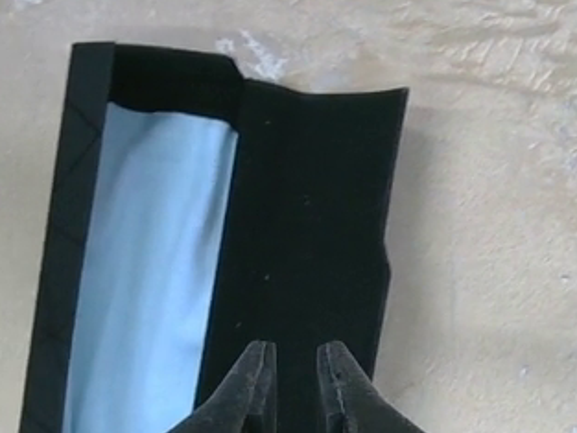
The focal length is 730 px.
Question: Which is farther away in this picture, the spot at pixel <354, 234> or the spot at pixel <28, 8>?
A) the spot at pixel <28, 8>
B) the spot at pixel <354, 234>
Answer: A) the spot at pixel <28, 8>

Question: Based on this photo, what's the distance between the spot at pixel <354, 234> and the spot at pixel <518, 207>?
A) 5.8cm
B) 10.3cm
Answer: A) 5.8cm

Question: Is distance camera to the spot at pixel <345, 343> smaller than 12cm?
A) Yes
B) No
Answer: B) No

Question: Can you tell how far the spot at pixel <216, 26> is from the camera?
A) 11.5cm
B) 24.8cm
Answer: B) 24.8cm

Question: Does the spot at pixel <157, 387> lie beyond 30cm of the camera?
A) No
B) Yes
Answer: A) No

